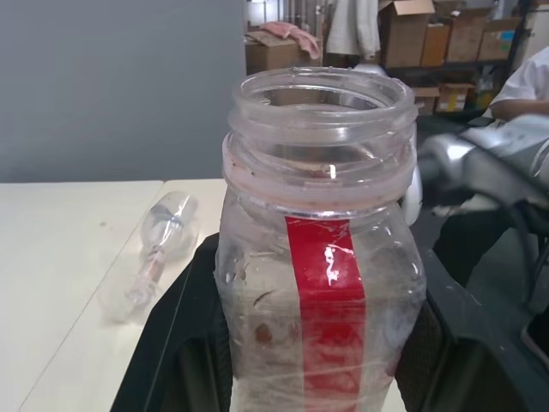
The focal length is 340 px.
Can you tell how far the point at <99, 221> is from the camera? Use m.
Answer:
0.497
How far off is the point at <436, 190> from the point at <99, 221>? Use m.
Answer:
0.454
Farther one, the point at <253, 317> or the point at <132, 273>?
Answer:
point at <132, 273>
The point at <264, 368> is less than 0.05 m from camera, true?
Answer:
no
how far between the point at <253, 317> and the point at <208, 269>
Use m.
Answer:
0.015
Can you tell if the point at <208, 269> is more than 0.1 m away from the camera?
Answer:
no
Order the point at <436, 190> and the point at <330, 242> by distance to the camera: which is closest?
Answer:
point at <330, 242>
